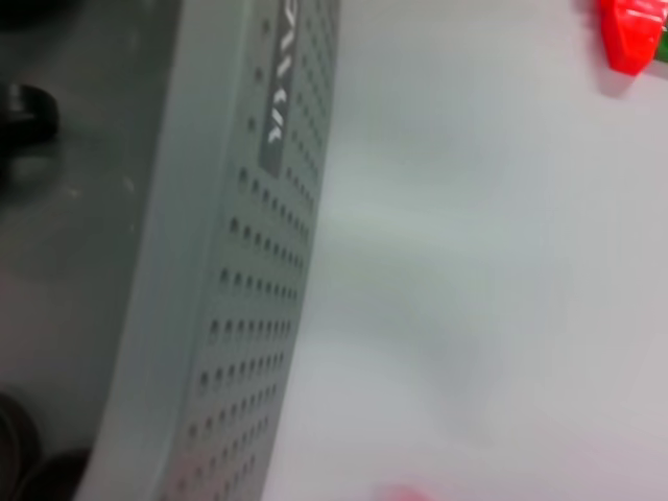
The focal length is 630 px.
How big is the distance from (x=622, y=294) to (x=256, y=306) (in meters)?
0.143

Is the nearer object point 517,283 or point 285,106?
point 285,106

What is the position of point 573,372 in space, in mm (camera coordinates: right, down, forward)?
(88, 42, 229)

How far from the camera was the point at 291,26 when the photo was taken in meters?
0.151

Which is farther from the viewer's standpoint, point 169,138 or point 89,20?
point 89,20

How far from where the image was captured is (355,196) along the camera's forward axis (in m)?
0.243

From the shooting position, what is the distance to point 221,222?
0.118m

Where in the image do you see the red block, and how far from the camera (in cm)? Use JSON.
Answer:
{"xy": [628, 32], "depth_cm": 22.9}

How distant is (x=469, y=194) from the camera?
0.239 metres

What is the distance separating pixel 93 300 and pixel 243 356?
0.118m

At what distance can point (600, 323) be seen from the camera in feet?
0.753

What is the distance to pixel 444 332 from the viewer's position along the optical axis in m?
0.234

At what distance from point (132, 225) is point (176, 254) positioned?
0.561 feet

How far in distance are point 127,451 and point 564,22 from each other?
22.8 centimetres

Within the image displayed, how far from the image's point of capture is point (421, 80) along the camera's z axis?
0.246 meters

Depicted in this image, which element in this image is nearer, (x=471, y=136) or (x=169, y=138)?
(x=169, y=138)

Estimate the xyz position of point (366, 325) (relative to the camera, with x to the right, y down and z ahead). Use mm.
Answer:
(15, 26, 237)

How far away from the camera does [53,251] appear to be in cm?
25.2
